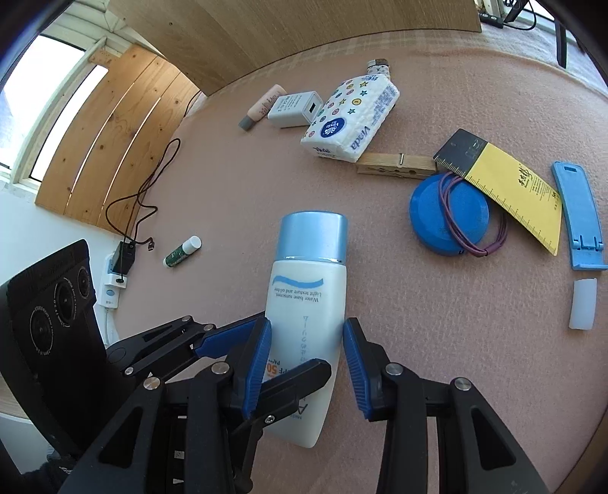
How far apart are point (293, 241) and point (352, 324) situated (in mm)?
54

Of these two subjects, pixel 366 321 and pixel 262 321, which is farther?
pixel 366 321

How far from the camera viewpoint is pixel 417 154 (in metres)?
0.141

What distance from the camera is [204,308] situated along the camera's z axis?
22.1cm

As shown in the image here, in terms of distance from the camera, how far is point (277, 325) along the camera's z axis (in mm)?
123

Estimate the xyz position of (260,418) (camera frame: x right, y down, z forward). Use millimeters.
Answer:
(-18, 61, 78)

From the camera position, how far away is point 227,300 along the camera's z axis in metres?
0.205

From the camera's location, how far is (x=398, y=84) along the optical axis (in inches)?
6.27

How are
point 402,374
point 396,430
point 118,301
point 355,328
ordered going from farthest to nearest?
point 118,301 → point 355,328 → point 402,374 → point 396,430

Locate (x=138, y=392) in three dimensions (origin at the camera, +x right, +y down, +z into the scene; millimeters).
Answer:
(-58, 45, 57)

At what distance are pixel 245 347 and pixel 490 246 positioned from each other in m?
0.135

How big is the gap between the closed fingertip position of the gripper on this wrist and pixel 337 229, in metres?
0.058

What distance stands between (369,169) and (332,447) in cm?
19.9

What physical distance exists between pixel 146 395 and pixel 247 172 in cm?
22.7

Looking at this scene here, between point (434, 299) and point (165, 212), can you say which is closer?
point (434, 299)

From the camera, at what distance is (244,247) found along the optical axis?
8.16 inches

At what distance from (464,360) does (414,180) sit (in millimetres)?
118

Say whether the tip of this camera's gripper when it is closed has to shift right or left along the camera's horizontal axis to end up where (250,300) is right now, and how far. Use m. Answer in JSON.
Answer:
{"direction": "left", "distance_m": 0.046}

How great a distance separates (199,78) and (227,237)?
1.400 feet

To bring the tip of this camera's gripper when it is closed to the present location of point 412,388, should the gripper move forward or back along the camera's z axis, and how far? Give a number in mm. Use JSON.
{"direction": "back", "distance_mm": 64}

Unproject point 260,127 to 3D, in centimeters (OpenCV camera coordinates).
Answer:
(-5.4, -16.5, 24.5)

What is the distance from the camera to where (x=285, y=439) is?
119 millimetres

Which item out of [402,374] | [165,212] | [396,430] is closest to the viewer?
[396,430]

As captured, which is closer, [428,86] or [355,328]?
[355,328]

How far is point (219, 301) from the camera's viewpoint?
211mm

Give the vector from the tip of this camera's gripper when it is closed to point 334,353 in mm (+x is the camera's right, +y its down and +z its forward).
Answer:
(15, 10, -12)

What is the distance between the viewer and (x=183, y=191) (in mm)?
312
